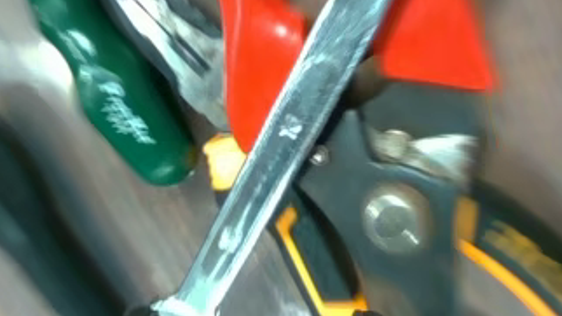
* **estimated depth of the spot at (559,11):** 120 millimeters.
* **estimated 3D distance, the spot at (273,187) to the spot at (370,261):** 24 millimeters.
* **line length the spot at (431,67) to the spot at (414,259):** 36 millimeters.
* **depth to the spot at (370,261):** 112 millimeters.
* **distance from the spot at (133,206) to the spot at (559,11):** 116 millimeters.
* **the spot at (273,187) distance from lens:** 108 millimeters.
